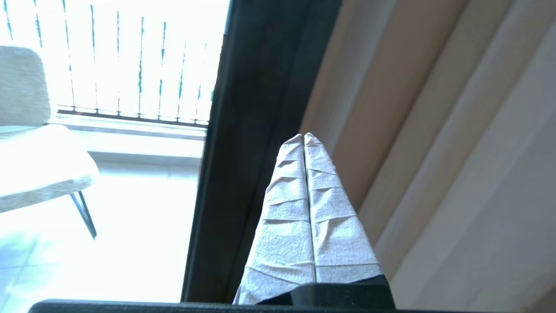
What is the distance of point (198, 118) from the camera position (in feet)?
6.860

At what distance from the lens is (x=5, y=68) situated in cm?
125.4

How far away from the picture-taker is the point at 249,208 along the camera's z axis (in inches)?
19.19

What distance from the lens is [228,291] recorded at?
23.26 inches
